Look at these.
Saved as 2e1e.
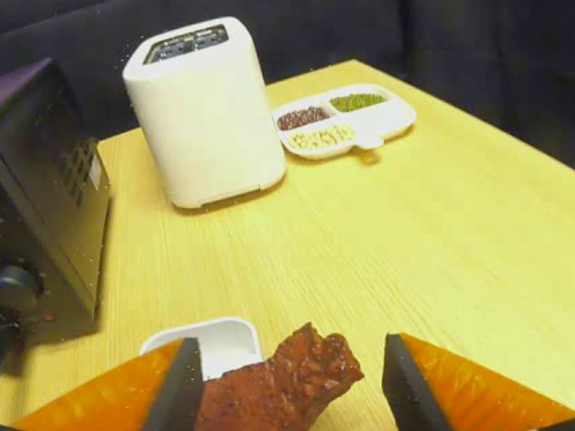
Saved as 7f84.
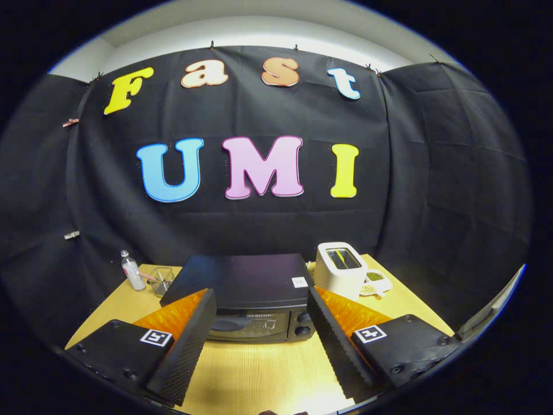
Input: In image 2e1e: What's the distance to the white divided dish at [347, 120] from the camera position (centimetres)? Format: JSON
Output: {"estimate_cm": 45.2}
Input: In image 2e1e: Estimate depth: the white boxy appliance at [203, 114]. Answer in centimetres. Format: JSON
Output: {"estimate_cm": 34.7}
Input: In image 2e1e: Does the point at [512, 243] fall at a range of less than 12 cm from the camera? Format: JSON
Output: {"estimate": false}
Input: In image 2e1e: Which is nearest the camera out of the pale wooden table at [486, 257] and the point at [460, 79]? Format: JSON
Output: {"estimate": "pale wooden table at [486, 257]"}
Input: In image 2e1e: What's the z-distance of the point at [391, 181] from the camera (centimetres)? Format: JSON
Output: {"estimate_cm": 37.6}
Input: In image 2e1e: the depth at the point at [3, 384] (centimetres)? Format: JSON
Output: {"estimate_cm": 25.7}
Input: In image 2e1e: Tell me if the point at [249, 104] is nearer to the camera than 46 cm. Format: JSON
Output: {"estimate": true}
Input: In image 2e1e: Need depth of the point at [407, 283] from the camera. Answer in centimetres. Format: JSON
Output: {"estimate_cm": 28.1}
